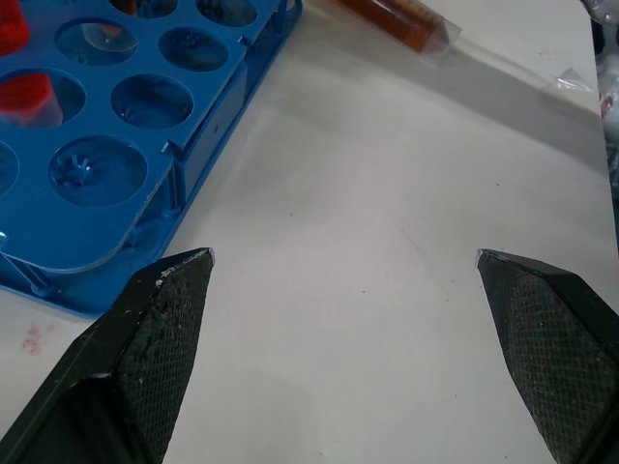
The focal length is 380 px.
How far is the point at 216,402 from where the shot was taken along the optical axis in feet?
0.436

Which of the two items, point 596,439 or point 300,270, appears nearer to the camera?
point 596,439

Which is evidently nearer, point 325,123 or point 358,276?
point 358,276

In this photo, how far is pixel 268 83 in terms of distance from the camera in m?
0.221

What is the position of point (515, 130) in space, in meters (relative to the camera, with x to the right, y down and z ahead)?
(0.144, -0.071, 0.264)

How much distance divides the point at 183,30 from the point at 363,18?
164 millimetres

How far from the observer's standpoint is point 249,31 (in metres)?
0.171

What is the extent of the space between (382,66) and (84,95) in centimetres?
19.0

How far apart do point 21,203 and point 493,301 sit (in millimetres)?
133

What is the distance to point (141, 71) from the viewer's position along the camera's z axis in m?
0.145

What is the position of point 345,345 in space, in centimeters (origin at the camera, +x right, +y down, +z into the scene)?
(1.5, 4.7, 15.7)

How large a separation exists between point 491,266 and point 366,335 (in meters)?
0.079

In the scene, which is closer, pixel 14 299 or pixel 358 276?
pixel 14 299

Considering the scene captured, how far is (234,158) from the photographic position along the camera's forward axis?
189 mm

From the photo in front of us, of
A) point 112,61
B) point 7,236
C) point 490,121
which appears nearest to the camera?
point 7,236

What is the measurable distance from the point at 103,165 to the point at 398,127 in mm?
166

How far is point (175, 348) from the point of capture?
0.242 feet

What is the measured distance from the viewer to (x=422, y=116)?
0.802 feet

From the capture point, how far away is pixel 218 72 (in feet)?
0.506

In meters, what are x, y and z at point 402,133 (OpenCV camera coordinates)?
(0.056, -0.060, 0.231)

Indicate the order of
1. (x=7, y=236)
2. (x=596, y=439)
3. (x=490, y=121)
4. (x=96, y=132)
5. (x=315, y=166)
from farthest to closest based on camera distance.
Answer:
1. (x=490, y=121)
2. (x=315, y=166)
3. (x=96, y=132)
4. (x=7, y=236)
5. (x=596, y=439)

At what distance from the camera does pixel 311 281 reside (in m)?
0.168

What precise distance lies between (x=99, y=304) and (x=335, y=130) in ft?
0.483
